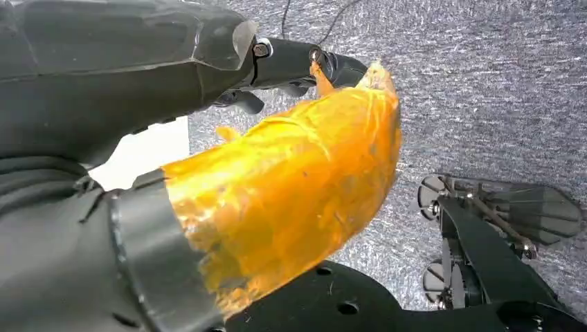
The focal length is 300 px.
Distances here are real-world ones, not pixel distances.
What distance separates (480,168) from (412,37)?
0.828 ft

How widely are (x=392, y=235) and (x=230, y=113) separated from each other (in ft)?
1.811

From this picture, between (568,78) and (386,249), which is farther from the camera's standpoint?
(386,249)

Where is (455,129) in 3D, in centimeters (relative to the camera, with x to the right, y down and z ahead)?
(26.9, -6.3, 49.4)

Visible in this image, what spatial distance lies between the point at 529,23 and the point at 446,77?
0.122m

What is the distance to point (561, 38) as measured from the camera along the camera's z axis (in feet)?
1.289

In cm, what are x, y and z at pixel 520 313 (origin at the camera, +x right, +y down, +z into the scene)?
(13.5, 8.7, 17.7)

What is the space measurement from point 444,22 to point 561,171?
283mm

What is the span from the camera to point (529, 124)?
42.6cm

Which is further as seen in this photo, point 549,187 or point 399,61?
point 399,61

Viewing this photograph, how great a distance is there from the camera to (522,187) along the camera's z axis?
42.6 centimetres

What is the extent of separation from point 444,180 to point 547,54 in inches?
8.71

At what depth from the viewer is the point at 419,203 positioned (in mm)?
554

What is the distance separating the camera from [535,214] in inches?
16.23

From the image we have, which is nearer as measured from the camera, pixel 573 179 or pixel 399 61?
pixel 573 179

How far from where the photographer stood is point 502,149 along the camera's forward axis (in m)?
0.451

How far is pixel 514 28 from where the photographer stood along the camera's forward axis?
425 millimetres

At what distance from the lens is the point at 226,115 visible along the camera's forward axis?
893mm

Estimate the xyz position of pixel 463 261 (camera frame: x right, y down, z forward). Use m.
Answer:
(0.147, 0.081, 0.256)

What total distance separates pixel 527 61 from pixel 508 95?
0.158 ft

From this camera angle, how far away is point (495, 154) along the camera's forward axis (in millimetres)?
460
